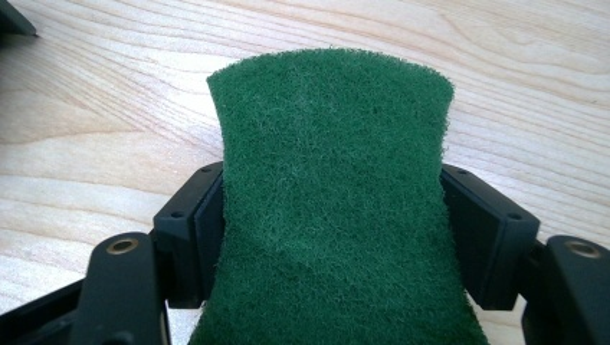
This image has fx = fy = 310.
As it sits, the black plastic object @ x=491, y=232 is 4 centimetres tall.
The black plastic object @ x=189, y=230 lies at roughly 7 centimetres from the camera.
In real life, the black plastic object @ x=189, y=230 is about 4 centimetres long.
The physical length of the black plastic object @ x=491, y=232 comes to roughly 3 centimetres.
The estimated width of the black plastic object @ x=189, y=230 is 2 centimetres.
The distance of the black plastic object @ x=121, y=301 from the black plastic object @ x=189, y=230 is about 2 centimetres.
